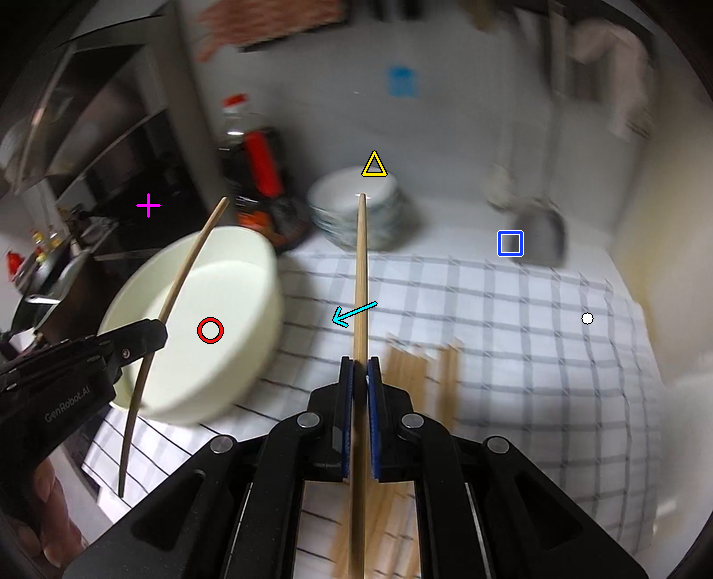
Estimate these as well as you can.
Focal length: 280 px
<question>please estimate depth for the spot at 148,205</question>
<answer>about 43.3 centimetres</answer>
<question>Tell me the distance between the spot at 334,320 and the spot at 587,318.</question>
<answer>about 33.1 centimetres</answer>
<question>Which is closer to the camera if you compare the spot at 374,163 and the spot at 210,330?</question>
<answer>the spot at 210,330</answer>
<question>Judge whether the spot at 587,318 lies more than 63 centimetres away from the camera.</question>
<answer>nope</answer>
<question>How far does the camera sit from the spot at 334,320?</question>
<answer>about 32.6 centimetres</answer>
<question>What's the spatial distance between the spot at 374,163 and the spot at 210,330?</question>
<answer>about 34.0 centimetres</answer>
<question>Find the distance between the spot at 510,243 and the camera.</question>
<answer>about 32.4 centimetres</answer>
